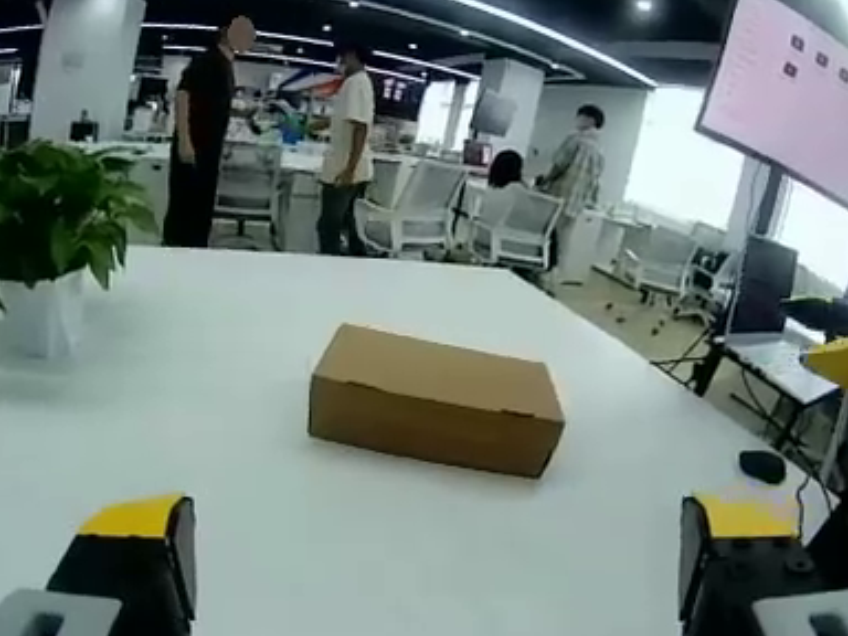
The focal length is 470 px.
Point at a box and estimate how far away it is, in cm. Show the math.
Pixel: (405, 396)
Edges: (312, 377), (561, 428)
Span in pixels = sqrt((561 - 312)^2 + (428 - 377)^2) = 254 px
Real span: about 29.0 cm
Depth = focal length * real span / span in pixels = 470 * 29.0 / 254 = 53.7 cm
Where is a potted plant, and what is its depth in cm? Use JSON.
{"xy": [40, 215], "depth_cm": 42.6}
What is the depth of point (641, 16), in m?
3.722
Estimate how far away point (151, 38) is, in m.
4.893
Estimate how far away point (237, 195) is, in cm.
308.0
